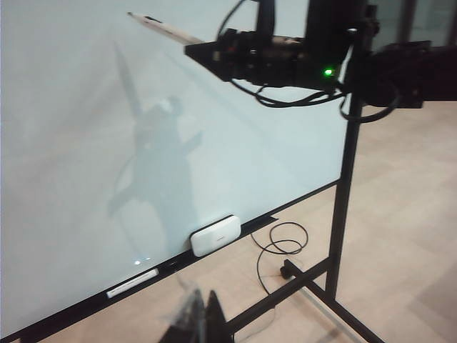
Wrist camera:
Query: distance left right from fingers to the slim white pen, in cm? Format: JSON Count right as positive.
Result: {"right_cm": -6.8}
Query: Tell me how far into the scene the slim white pen sits, measured from the camera. Answer in cm. Format: JSON
Result: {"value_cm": 44.1}
Query: As the gripper's camera sees it, which way, up or down, to aim at the slim white pen? Format: JSON
Result: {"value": "up"}
